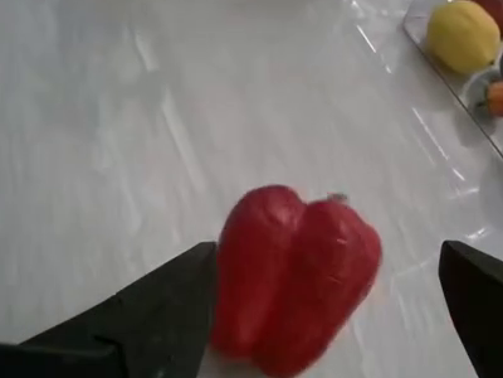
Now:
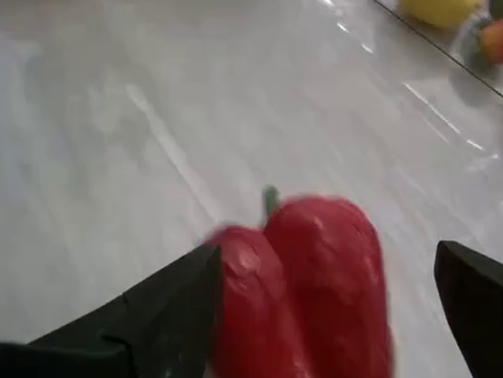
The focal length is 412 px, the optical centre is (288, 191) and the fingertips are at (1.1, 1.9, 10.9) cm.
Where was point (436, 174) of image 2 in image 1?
[423, 194]
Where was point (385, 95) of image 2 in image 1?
[394, 116]
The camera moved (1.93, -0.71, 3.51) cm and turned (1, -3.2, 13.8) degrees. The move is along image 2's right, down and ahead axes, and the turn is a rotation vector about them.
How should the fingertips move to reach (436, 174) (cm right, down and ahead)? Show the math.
Same point in image 1: (423, 194)
Lens distortion: small
With the camera's turn undone = (423, 194) rotated by (-1, 3.2, -13.8) degrees = (446, 166)
Parallax in x = 446 - 436 = 10 px
Pixels from centre = 446 - 288 = 158 px
Depth = (focal length * move right - pixels from centre * move ahead) / parallax = (412 * 1.93 - 158 * 3.51) / 10 = (795.16 - 554.58) / 10 = 240.58 / 10 = 24.1 cm
Right of the camera = (x - centre x) * depth / focal length = (436 - 288) * 24.1 / 412 = 8.7 cm
Down from the camera = (y - centre y) * depth / focal length = (174 - 191) * 24.1 / 412 = -1.0 cm
Offset = (right, down, depth) - fingertips = (8.7, -1.0, 24.1) - (1.1, 1.9, 10.9) = (7.6, -2.9, 13.2) cm
If I closed now, would that point be between the fingertips? no
